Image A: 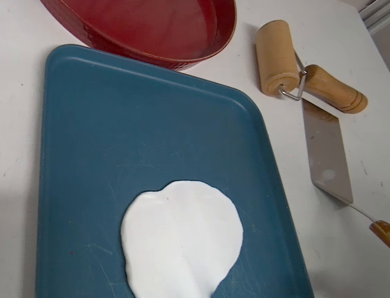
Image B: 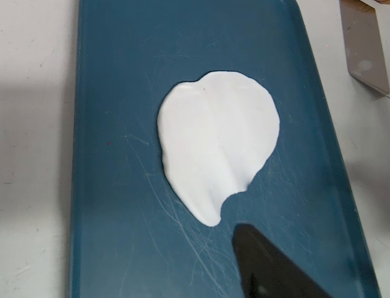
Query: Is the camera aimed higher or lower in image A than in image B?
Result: higher
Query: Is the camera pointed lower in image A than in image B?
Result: no
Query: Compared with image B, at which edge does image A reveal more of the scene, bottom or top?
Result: top
